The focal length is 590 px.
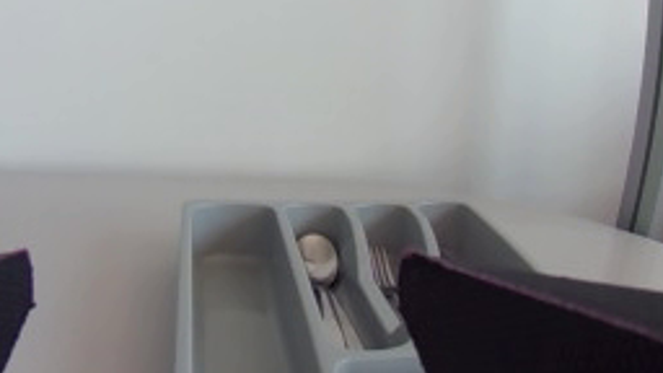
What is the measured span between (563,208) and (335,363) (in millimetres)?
730

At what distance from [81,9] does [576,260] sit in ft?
2.248

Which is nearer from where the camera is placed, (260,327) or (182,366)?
(182,366)

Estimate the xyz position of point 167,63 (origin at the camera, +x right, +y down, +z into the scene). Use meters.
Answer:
(-0.218, -0.164, 0.753)

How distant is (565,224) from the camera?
71.3 centimetres

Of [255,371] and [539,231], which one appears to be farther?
[539,231]

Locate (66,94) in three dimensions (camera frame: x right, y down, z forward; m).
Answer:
(-0.360, -0.122, 0.737)

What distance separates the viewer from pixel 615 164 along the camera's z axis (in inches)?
37.29

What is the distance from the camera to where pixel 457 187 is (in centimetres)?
89.5

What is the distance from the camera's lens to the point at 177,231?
60.8cm

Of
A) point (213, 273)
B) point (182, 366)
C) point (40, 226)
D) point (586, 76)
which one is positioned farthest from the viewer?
point (586, 76)

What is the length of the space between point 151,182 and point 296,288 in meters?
0.402

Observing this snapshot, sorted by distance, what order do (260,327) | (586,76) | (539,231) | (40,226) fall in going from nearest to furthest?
(260,327), (40,226), (539,231), (586,76)

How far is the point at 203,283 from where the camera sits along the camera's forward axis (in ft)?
1.656

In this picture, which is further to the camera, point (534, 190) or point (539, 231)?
point (534, 190)

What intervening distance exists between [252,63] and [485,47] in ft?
1.126

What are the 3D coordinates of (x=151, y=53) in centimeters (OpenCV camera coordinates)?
(-23.8, -17.7, 74.4)

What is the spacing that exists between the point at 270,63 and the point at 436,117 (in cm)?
25.6

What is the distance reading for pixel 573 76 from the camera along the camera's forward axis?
2.883ft

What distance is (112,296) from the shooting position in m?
0.466

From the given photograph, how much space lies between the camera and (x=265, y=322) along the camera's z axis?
1.489 feet

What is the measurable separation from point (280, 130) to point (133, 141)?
20.6 cm

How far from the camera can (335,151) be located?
837mm
